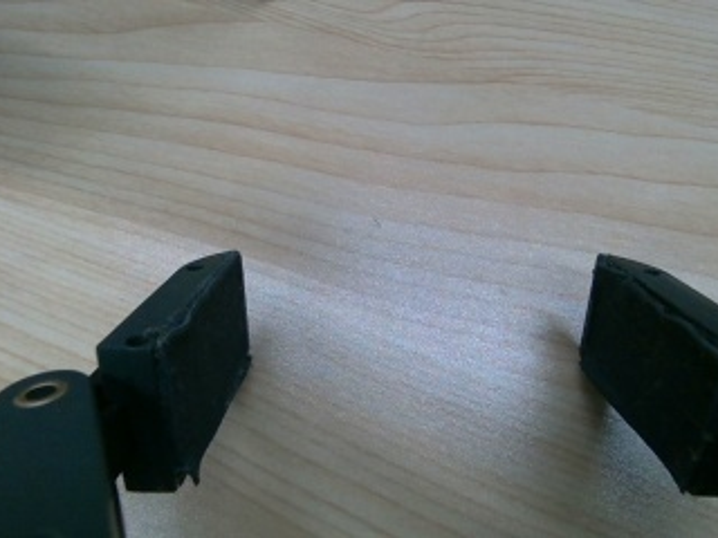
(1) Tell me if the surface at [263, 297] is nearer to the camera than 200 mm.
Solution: yep
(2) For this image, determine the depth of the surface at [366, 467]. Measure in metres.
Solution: It's about 0.094 m away.
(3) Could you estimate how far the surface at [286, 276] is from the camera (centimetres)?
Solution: 11.4 cm, roughly.
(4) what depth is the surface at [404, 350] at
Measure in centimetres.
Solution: That's 10.5 cm.
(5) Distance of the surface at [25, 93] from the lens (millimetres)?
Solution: It's about 144 mm away.
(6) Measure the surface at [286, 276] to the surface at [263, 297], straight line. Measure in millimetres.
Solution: They're about 7 mm apart.
